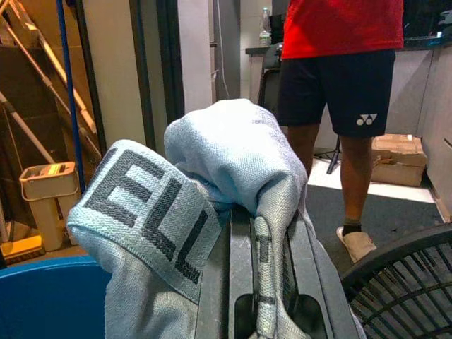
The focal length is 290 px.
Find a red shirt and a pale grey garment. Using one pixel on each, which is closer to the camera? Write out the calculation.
Red shirt: at (322, 27), depth: about 85.2 cm
Pale grey garment: at (229, 145), depth: about 9.4 cm
Depths: 9.4 < 85.2
Closer to the camera: pale grey garment
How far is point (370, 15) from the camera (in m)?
0.803
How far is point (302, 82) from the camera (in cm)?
93.6
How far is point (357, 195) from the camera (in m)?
1.044
